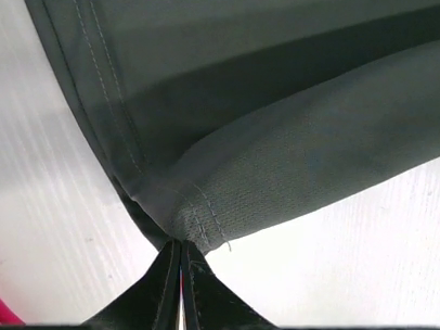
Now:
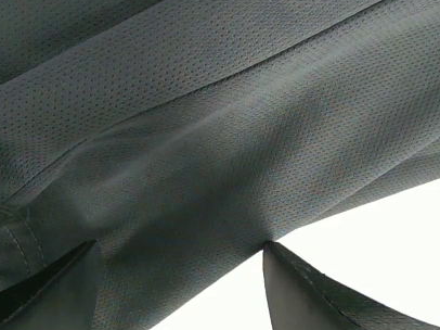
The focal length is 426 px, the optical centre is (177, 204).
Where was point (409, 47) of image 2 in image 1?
out of view
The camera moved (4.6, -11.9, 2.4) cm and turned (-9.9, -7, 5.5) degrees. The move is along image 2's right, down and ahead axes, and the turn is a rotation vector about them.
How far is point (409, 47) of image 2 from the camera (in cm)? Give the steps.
In image 1: out of view, so can't triangulate
Depth by eye ≈ 12.5 cm
